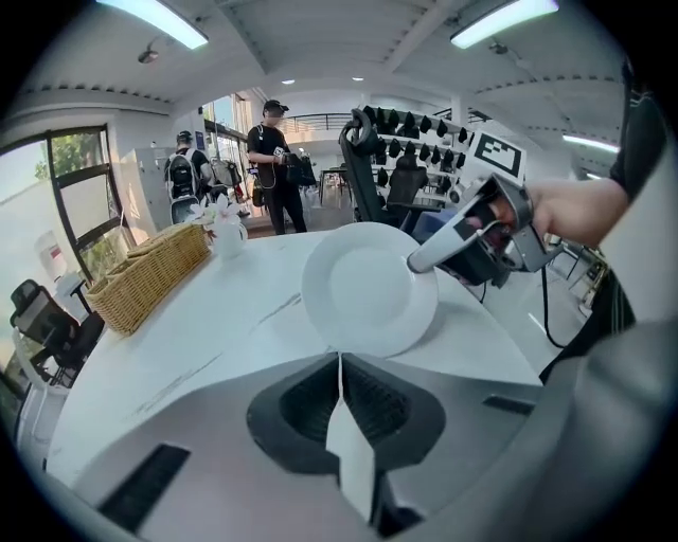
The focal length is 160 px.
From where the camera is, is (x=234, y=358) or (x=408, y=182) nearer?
(x=234, y=358)

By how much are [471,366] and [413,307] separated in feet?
0.30

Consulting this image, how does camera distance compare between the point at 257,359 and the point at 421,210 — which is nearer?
the point at 257,359

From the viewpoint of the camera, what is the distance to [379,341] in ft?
0.50

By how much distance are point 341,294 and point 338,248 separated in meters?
0.05

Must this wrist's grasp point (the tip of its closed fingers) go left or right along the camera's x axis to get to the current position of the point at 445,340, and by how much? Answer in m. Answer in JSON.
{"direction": "right", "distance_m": 0.115}

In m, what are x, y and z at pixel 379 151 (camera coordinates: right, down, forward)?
(0.564, -1.610, 1.792)

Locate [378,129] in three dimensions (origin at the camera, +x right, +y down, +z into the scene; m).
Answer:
(0.544, -1.886, 1.649)

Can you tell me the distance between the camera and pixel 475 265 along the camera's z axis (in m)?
0.15

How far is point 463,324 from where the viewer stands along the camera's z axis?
0.17m

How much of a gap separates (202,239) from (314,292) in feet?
1.32

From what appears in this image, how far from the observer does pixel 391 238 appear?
18.0 cm

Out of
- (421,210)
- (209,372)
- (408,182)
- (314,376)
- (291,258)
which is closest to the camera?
(314,376)

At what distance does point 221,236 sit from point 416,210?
104.7 cm

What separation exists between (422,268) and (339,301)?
9.5 cm

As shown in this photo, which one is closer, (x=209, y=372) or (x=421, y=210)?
(x=209, y=372)

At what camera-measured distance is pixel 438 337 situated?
159 mm

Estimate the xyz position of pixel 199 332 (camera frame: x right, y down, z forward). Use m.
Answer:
(-0.189, 0.084, 0.171)

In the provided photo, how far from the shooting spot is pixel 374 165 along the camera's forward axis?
6.153 feet

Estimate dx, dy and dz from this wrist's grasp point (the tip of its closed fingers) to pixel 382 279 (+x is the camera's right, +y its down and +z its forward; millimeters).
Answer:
(43, -45, 64)

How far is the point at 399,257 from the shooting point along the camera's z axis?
0.584ft

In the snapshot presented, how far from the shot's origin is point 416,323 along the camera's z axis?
0.15m

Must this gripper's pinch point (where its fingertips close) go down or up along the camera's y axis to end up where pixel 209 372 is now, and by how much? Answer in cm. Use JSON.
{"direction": "down", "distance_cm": 5.6}

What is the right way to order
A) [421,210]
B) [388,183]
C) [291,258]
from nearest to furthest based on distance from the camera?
[291,258] < [421,210] < [388,183]

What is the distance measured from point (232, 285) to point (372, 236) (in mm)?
253

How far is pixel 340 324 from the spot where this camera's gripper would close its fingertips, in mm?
53

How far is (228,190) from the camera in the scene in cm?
347.6
